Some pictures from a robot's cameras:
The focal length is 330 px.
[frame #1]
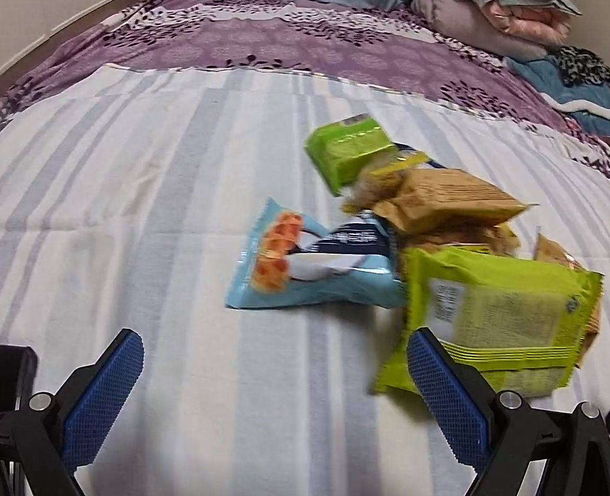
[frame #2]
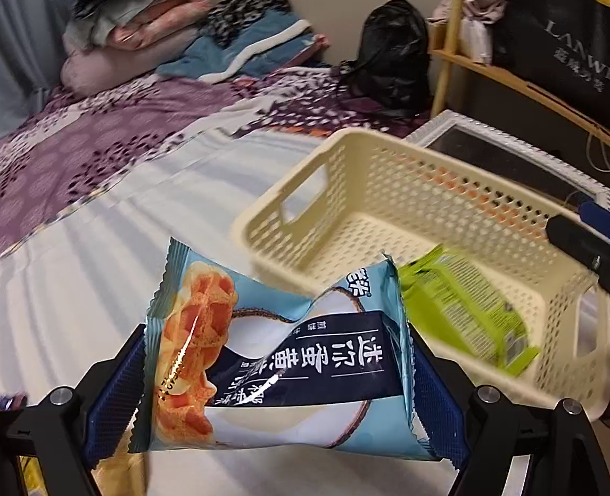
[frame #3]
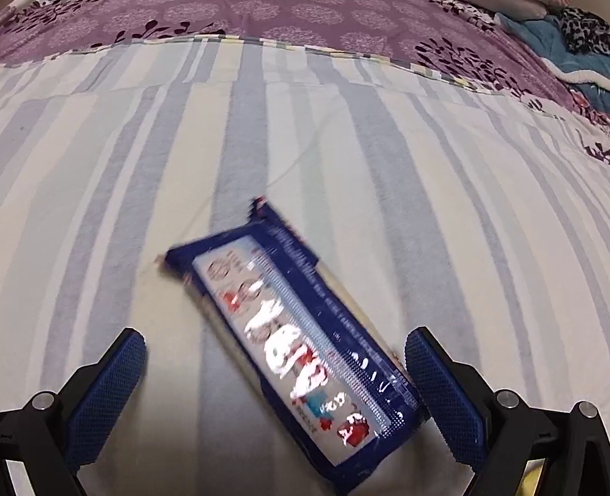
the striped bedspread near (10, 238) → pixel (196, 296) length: 11.7 cm.
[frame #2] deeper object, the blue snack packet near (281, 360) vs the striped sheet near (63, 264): The striped sheet.
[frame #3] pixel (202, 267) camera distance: 12.4 cm.
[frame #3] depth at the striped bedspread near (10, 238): 12.4 cm.
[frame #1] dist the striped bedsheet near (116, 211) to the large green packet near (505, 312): 27.0 cm.
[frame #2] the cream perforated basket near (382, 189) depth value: 34.2 cm.
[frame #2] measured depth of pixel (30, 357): 24.7 cm.
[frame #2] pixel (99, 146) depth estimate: 70.9 cm.
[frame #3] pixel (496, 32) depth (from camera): 65.1 cm.
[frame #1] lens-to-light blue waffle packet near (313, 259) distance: 18.2 cm.
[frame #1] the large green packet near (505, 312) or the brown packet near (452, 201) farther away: The brown packet.
